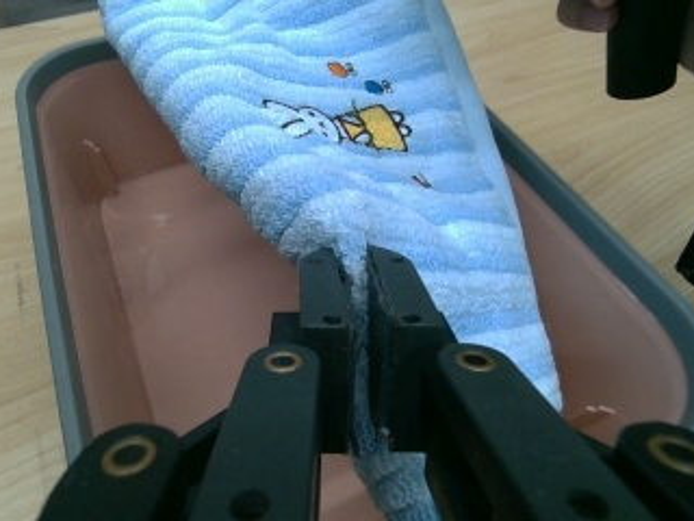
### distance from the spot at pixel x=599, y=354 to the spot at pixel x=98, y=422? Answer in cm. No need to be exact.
about 18 centimetres

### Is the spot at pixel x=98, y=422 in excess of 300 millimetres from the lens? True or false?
false

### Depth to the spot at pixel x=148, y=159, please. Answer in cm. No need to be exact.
about 28 centimetres

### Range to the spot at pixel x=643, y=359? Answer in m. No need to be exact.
about 0.18 metres

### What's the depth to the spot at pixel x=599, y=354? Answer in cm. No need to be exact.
about 19 centimetres

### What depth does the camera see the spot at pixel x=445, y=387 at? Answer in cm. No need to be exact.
about 7 centimetres

